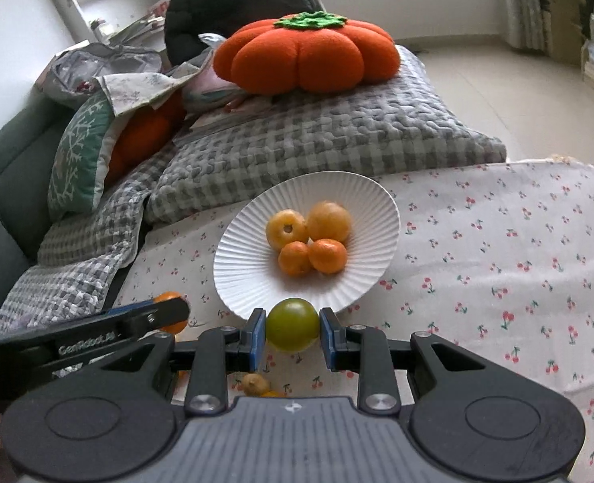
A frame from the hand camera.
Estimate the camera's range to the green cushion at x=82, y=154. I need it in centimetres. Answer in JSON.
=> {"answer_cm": 49.8}
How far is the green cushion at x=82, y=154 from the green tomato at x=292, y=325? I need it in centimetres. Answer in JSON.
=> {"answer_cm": 62.9}
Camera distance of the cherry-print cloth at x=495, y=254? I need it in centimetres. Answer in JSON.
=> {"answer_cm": 26.8}
